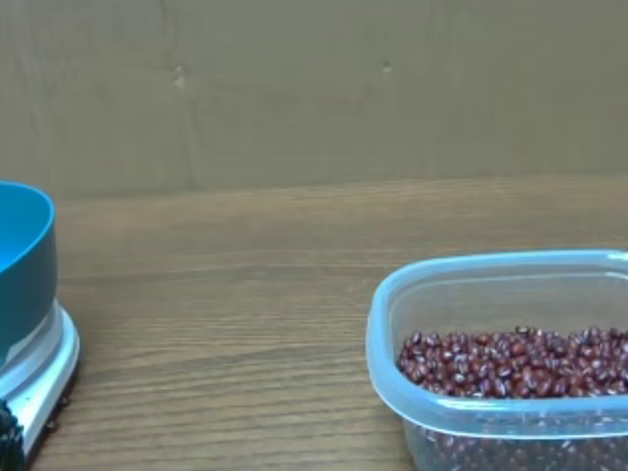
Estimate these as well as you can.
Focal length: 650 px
Does the point at (8, 243) fall at a range of less than 300 mm from the camera? Write 1 for yes and 0 for no.
Answer:
0
Depth of the point at (96, 342) from the viewer? No need to be exact.
Answer:
Roughly 436 mm
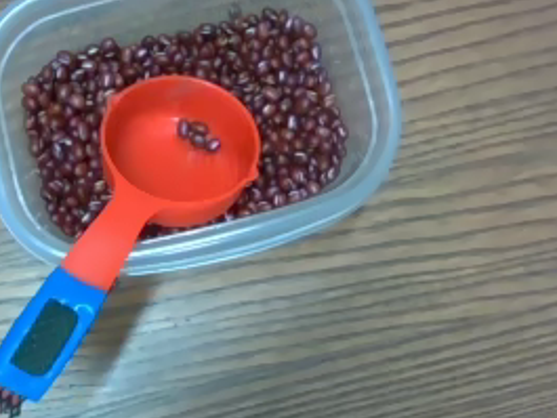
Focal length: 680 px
Does the point at (219, 141) fall at a range of less than 200 mm from the camera? Write 1 for yes and 0 for no.
Answer:
0
Depth of the point at (34, 339) from the viewer? No need to be exact.
Answer:
Roughly 219 mm
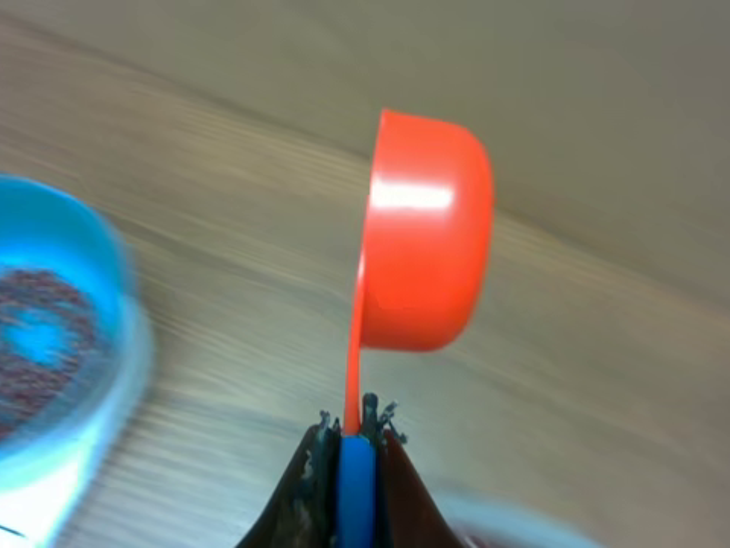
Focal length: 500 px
Does the point at (29, 343) fall at a range of less than 200 mm from the camera? Write 1 for yes and 0 for no.
Answer:
0
Depth of the point at (307, 178) from the viewer? No need to be exact.
Answer:
Roughly 454 mm
